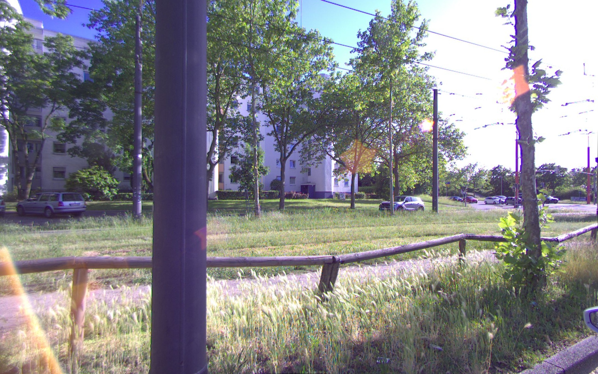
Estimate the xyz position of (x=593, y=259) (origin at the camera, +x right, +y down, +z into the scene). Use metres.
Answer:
(5.24, 1.21, 5.50)

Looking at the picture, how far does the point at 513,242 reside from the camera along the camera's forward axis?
4389 mm

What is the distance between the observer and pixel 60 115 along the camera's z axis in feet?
115

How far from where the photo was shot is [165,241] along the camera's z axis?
303 inches

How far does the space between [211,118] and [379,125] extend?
55.2ft

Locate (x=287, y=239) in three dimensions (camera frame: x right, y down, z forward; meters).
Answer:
(-0.40, 1.34, 8.49)

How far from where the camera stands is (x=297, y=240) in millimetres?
8681

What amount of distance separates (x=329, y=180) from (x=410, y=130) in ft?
78.5

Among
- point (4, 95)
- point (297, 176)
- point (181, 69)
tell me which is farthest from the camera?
point (297, 176)

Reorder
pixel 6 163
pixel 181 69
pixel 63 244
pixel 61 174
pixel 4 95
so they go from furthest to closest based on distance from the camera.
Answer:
pixel 61 174 → pixel 6 163 → pixel 4 95 → pixel 63 244 → pixel 181 69

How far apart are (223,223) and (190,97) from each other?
10.4 m

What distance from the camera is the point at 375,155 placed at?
131ft

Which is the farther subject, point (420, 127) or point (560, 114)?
point (420, 127)

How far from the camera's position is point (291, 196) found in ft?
154

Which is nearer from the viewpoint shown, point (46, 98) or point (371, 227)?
point (371, 227)

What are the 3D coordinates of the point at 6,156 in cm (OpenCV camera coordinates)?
(-2885, -308, 2998)

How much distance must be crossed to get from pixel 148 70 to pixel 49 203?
804 inches

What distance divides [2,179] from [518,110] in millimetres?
40370

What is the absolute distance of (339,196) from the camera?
47.2 m

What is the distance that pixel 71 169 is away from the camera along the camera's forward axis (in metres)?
35.5

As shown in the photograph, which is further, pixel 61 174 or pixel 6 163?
pixel 61 174

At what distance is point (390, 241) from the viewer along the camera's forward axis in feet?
27.6

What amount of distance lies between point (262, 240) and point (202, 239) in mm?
1555
